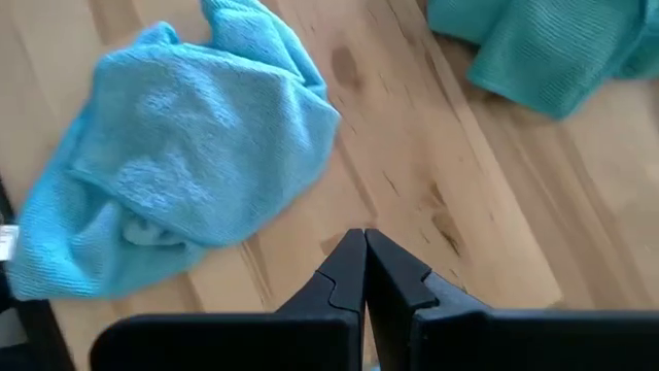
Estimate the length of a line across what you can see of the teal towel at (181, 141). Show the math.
Real size ≈ 20.9 cm
Endpoints: (21, 228), (316, 69)
Apparent size = √((316 − 21)² + (228 − 69)²) = 335 px
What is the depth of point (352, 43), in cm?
23.1
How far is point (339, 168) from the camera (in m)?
0.226
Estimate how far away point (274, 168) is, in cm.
20.0
